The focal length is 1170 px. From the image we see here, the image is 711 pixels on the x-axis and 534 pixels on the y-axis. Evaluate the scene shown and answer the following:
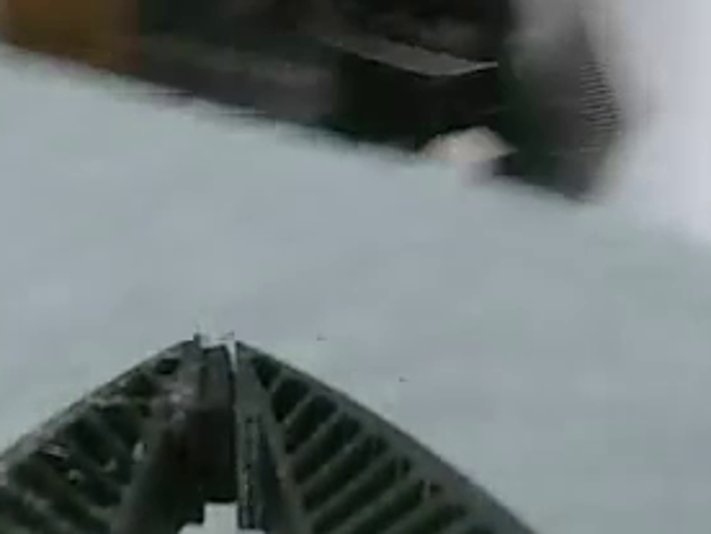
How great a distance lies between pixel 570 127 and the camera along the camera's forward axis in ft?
4.384

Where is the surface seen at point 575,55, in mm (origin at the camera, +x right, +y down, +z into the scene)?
(274, -263, 1454)

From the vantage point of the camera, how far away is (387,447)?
111mm

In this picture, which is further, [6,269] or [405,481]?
[6,269]

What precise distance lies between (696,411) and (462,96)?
747 mm

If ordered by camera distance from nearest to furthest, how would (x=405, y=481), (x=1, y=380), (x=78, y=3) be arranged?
(x=405, y=481) < (x=1, y=380) < (x=78, y=3)

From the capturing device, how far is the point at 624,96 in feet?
4.618

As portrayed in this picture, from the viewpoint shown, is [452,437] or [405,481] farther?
[452,437]

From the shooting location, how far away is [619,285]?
52.8 cm

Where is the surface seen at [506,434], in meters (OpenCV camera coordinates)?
(0.058, 0.064, 0.464)

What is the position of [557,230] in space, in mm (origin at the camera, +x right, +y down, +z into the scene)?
(93, -17, 543)

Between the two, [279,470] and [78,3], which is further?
[78,3]

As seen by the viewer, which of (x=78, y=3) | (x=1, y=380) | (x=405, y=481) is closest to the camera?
(x=405, y=481)

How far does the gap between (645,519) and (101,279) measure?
22.9 cm

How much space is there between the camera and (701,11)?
4.160 feet

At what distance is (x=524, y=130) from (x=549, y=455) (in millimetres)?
854

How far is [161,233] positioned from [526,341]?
160 mm

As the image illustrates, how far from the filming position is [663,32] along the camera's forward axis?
1338mm

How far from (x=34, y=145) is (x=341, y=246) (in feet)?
0.472

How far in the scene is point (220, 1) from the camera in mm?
1913

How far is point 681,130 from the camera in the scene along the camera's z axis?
130.0 cm

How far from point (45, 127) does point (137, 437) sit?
43.4cm

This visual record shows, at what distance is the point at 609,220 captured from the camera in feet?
1.824
